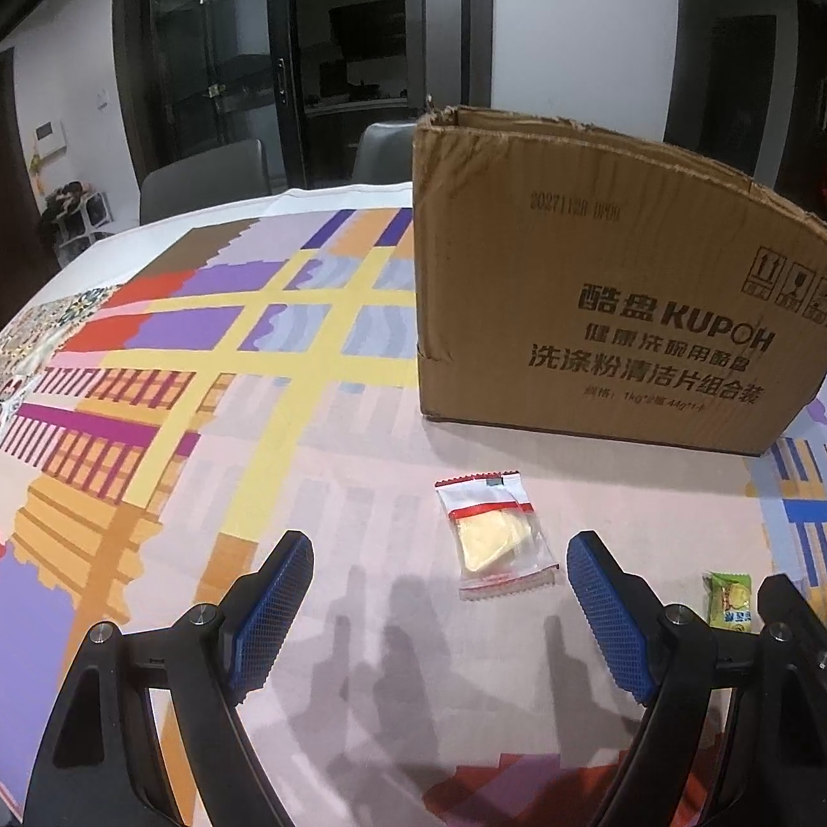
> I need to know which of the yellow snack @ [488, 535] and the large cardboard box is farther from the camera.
the yellow snack
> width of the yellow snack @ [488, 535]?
2.1 centimetres
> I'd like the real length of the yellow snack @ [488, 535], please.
3.1 centimetres
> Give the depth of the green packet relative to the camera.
13.6 centimetres
